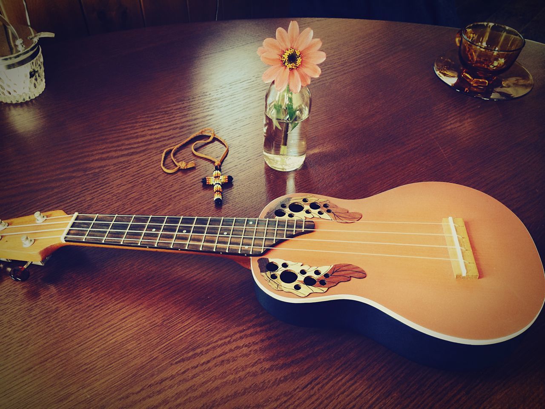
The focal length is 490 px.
1. What distance separates the ukulele string near (x=279, y=249) from the camera?
About 48.3 cm
2. Tell me how far into the scene the glass saucer sits, measured from the camera.
About 67.9 cm
3. How far do you reckon the beaded cross necklace near (x=217, y=163) is from the ukulele bridge near (x=459, y=249)?
About 28.4 cm
